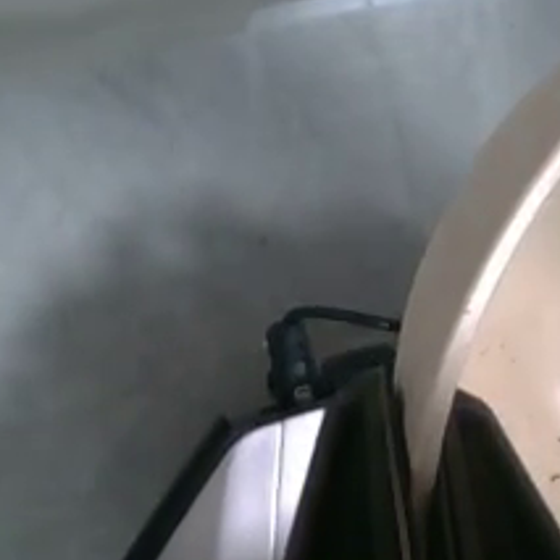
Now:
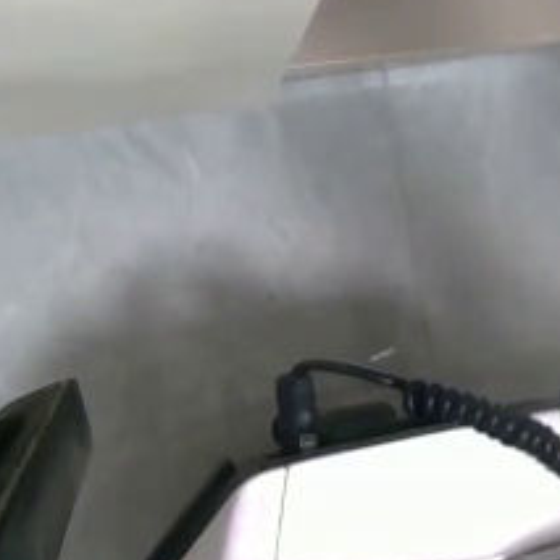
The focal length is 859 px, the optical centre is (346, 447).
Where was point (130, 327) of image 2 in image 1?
[117, 281]
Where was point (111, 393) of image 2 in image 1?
[102, 351]
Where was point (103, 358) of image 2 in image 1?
[91, 317]
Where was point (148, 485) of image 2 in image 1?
[149, 443]
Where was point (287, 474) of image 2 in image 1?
[284, 429]
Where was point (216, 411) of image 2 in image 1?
[213, 363]
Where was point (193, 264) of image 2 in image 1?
[178, 210]
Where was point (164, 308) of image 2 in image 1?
[151, 259]
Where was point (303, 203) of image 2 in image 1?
[289, 138]
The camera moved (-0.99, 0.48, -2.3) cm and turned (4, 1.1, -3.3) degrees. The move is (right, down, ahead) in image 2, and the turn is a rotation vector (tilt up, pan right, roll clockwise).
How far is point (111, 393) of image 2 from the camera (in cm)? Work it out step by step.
Match in image 1: (102, 351)
Lens distortion: small
With the camera's turn undone = (102, 351) rotated by (-4, -1.1, 3.3) degrees = (90, 397)
Shift in x = 90 - 111 = -21 px
Pixels from centre = 90 - 346 = -256 px
Depth = (focal length * move right - pixels from centre * move ahead) / shift = (859 * (-0.99) - (-256) * (-2.3)) / (-21) = (-850.41 - 588.8) / (-21) = -1439.21 / (-21) = 68.5 cm
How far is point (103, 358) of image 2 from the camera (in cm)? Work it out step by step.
Match in image 1: (91, 317)
Lens distortion: small
With the camera's turn undone = (91, 317) rotated by (-4, -1.1, 3.3) degrees = (81, 362)
Shift in x = 81 - 103 = -22 px
Pixels from centre = 81 - 346 = -265 px
Depth = (focal length * move right - pixels from centre * move ahead) / shift = (859 * (-0.99) - (-265) * (-2.3)) / (-22) = (-850.41 - 609.5) / (-22) = -1459.91 / (-22) = 66.4 cm
